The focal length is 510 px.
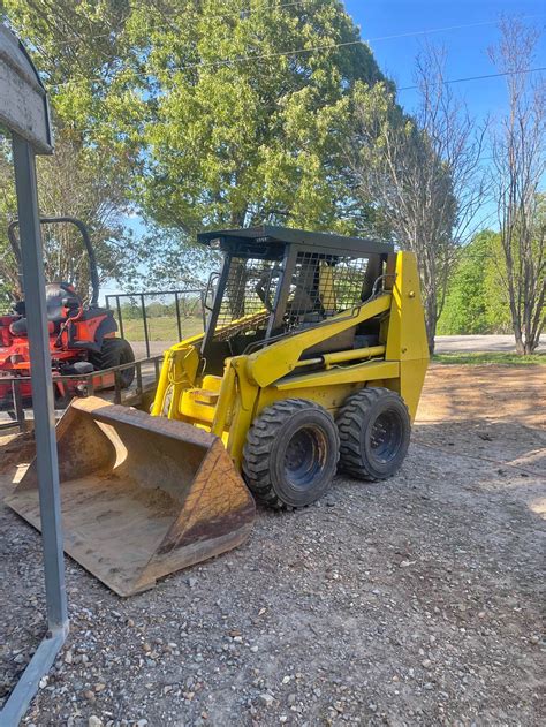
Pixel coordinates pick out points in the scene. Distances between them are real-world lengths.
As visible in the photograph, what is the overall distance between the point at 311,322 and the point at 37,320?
2.67 metres

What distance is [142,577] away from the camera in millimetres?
2611

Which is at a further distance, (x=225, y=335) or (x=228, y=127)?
(x=228, y=127)

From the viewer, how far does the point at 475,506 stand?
13.2 feet

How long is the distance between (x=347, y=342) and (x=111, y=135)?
13272mm

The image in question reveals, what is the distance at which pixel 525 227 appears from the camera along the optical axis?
14.4m

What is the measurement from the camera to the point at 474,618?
2584 millimetres

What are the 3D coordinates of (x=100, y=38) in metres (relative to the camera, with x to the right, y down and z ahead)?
(-5.41, -10.20, 16.02)

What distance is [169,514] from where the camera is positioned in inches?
129

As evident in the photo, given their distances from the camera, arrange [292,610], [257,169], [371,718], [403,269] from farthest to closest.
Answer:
[257,169], [403,269], [292,610], [371,718]

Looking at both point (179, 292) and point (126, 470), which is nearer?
point (126, 470)

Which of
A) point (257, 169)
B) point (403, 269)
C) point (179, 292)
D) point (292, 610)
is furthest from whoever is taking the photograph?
point (257, 169)

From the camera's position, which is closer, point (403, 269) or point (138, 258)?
point (403, 269)

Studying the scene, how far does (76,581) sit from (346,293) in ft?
10.4

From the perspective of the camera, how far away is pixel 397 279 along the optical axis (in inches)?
187

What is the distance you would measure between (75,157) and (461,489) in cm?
1474

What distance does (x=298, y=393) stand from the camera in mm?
4078

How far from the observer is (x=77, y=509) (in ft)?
11.3

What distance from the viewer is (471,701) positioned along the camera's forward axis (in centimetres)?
205

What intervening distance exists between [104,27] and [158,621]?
60.8 ft

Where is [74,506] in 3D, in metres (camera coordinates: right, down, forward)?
(-1.35, 0.97, 3.47)

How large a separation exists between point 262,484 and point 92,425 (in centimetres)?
146

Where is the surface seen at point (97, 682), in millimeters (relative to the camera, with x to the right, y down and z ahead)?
(-706, 1282, 2049)
